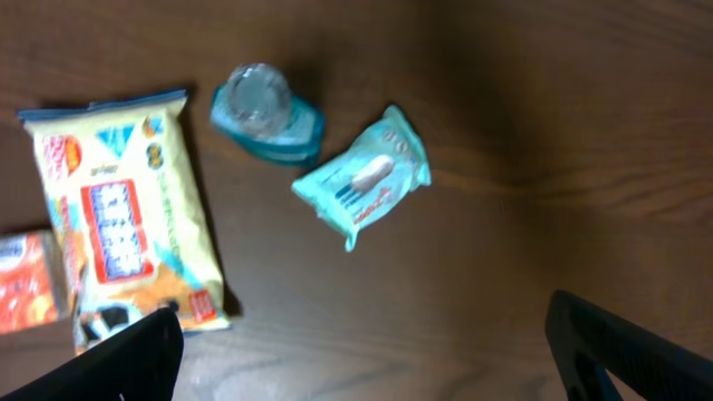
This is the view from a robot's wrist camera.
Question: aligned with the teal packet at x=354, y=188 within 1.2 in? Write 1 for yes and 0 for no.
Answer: 0

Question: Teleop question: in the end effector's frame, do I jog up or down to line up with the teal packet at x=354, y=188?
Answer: down

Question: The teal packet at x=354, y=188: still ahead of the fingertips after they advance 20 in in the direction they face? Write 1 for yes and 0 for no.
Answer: 0

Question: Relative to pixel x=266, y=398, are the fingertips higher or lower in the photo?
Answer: higher

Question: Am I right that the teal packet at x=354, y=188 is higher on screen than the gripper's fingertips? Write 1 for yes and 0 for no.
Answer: 1

